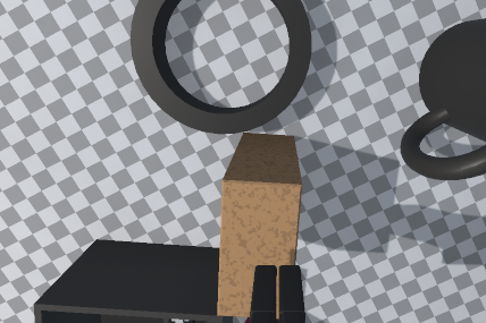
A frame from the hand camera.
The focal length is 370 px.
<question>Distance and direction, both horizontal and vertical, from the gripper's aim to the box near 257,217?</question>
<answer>I'd say 0.8 centimetres left and 2.2 centimetres up.</answer>
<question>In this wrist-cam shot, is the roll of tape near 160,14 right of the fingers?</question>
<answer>Nope</answer>
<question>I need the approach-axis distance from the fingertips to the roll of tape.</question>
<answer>Close to 8.7 centimetres.</answer>
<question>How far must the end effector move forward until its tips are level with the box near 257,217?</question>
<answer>Still 1.7 centimetres.</answer>
